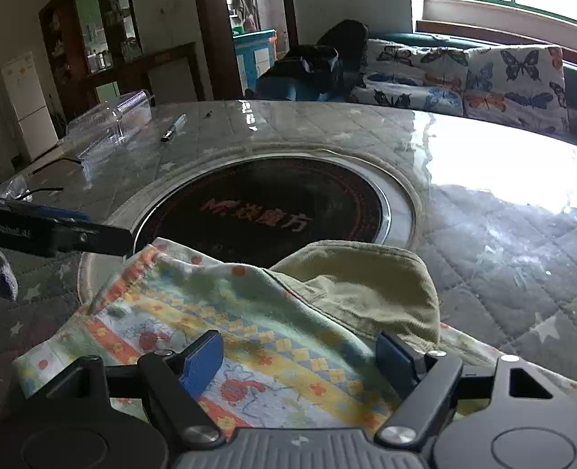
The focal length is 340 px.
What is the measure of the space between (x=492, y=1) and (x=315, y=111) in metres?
2.421

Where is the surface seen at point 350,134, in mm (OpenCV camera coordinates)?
(81, -132, 421)

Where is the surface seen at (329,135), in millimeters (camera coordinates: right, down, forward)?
(54, -132, 427)

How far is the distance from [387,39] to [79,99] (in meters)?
3.578

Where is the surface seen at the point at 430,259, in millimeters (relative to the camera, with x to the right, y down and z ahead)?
(98, 16, 217)

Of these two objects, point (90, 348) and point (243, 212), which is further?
point (243, 212)

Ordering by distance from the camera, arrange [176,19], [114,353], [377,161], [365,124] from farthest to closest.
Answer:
[176,19], [365,124], [377,161], [114,353]

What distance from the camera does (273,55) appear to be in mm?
3455

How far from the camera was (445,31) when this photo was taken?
1679mm

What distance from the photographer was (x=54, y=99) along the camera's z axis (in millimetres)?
3466

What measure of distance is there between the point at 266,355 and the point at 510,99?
1783 millimetres

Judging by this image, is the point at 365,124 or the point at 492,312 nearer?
the point at 492,312

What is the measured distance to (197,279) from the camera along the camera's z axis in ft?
0.690

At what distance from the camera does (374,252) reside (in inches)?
8.04

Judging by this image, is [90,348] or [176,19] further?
[176,19]

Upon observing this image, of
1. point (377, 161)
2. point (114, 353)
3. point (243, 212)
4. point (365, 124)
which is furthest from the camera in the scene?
point (365, 124)

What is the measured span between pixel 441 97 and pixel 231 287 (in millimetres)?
1631

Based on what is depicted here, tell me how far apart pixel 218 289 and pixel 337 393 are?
9.4 cm

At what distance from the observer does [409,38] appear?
1576mm

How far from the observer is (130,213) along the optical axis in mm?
337

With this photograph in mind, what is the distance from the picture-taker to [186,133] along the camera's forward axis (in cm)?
52.1

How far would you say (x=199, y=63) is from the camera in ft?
8.178

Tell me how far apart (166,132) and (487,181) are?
473mm
